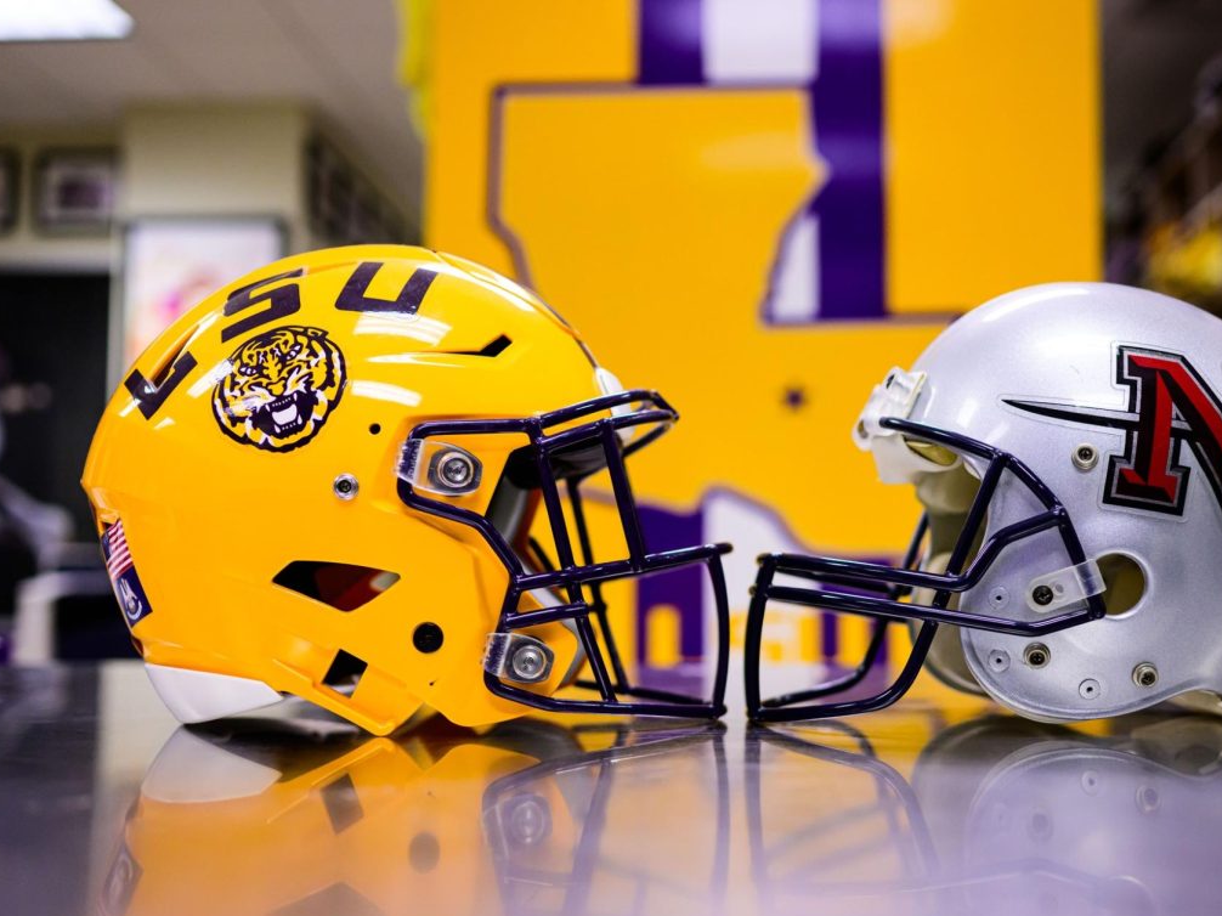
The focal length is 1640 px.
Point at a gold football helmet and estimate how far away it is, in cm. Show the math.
Position in the image: (380, 499)
Endpoints: (96, 439), (720, 575)
Size in pixels = √((720 - 96)² + (575 - 439)²) = 639 px
Actual size ≈ 32.7 cm
Depth = focal length · actual size / size in pixels = 1640 · 32.7 / 639 = 83.9 cm
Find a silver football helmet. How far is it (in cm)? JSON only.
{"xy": [1082, 512], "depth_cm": 83.4}
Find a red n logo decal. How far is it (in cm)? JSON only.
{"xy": [1205, 435], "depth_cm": 83.2}
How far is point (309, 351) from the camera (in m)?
0.831
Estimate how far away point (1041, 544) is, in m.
0.837
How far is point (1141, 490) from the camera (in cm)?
82.8
